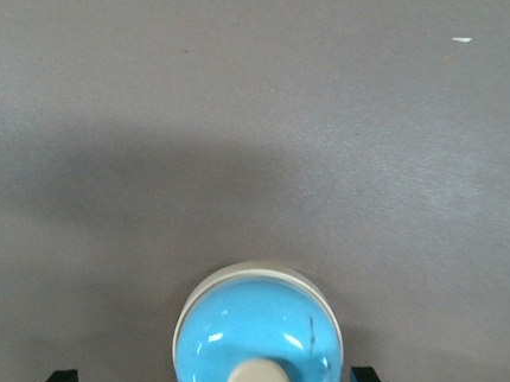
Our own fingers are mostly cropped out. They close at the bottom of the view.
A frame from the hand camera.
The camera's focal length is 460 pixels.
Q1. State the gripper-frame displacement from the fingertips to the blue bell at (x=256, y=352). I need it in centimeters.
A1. Right: 1.5 centimeters; up: 1.6 centimeters; back: 1.5 centimeters

